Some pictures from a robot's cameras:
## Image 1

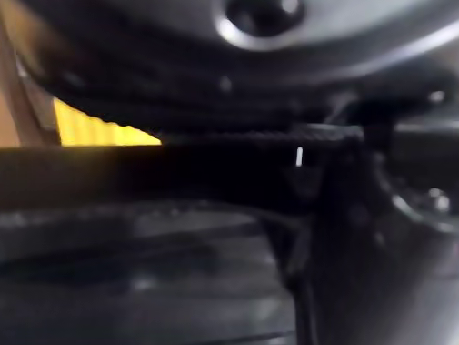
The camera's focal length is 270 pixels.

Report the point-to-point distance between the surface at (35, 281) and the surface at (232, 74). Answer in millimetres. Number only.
70
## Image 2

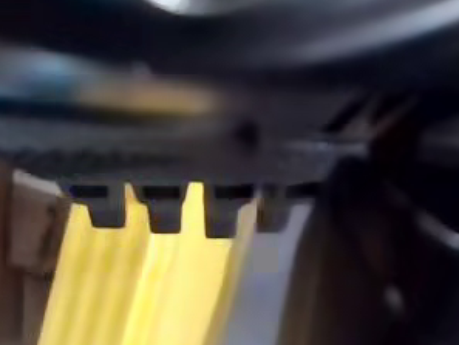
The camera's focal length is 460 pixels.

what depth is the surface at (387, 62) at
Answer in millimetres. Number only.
47
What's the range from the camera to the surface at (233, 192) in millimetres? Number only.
104
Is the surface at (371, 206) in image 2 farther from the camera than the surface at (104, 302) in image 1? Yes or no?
no
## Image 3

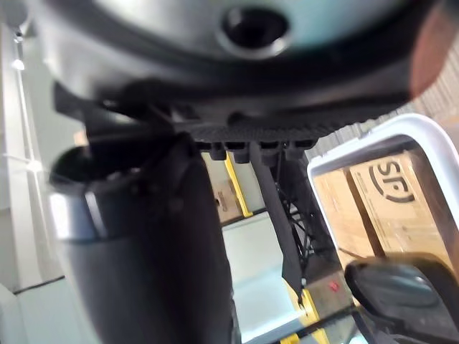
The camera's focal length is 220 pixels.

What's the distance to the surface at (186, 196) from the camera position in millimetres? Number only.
61
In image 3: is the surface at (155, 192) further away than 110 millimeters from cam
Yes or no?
no
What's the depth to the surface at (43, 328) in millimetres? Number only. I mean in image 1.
76
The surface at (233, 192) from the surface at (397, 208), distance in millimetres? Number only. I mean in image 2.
57
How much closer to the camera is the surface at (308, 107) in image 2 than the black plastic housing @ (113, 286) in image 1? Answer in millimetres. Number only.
20
